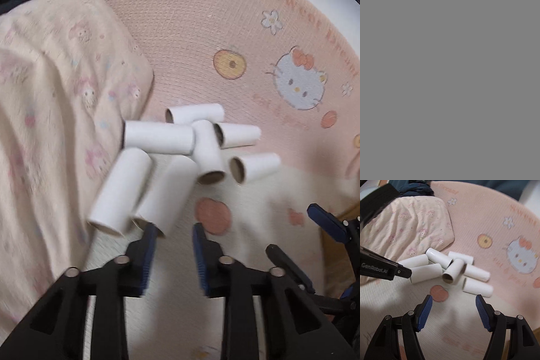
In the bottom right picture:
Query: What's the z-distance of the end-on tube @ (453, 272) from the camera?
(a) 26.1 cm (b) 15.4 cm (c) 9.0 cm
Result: (a) 26.1 cm
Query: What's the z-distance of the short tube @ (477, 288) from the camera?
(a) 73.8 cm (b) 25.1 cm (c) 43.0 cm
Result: (b) 25.1 cm
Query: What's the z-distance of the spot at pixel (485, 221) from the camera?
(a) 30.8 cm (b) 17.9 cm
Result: (a) 30.8 cm
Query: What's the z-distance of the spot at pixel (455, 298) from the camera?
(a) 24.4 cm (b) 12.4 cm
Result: (a) 24.4 cm
